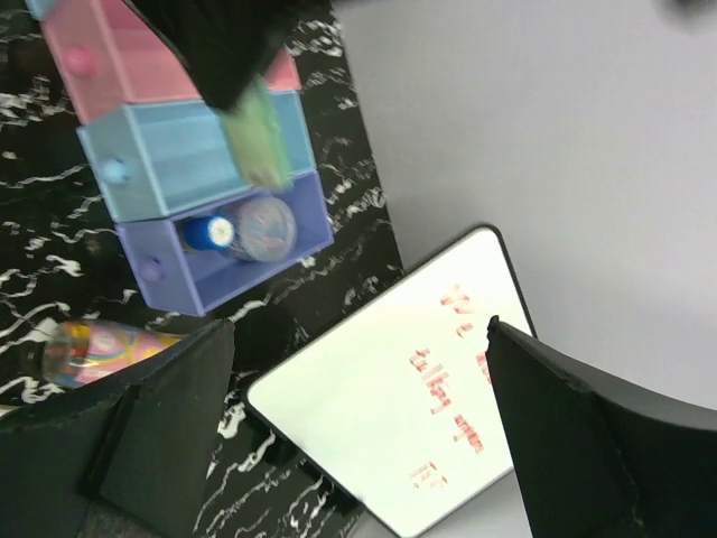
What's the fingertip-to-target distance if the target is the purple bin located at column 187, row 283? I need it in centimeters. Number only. 20.6
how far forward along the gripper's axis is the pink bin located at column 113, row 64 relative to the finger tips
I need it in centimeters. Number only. 19.8
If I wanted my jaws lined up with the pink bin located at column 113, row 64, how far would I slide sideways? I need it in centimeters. left 15.5
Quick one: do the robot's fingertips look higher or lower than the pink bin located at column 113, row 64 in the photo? lower
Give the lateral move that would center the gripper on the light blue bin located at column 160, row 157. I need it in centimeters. left 16.9
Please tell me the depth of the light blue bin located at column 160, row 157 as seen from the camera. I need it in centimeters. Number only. 37.1
